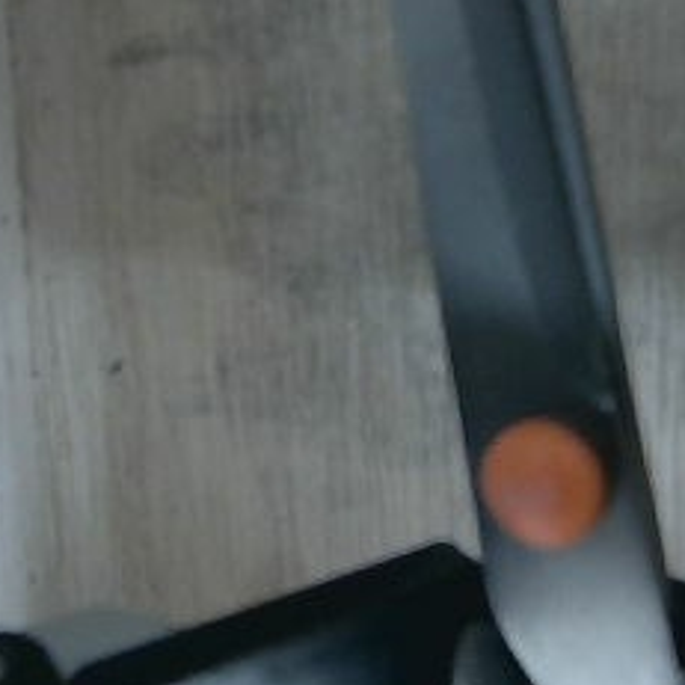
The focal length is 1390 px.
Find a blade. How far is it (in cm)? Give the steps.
Pixel: (514, 229)
Opposite edges: (414, 121), (569, 94)
Apparent span = sqrt((569 - 414)**2 + (121 - 94)**2) = 157 px
True span ~ 1.2 cm
Distance from the camera = focal length * true span / apparent span = 1390 * 1.2 / 157 = 10.6 cm
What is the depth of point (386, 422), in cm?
18.1
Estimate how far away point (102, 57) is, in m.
0.18
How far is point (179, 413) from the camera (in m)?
0.18
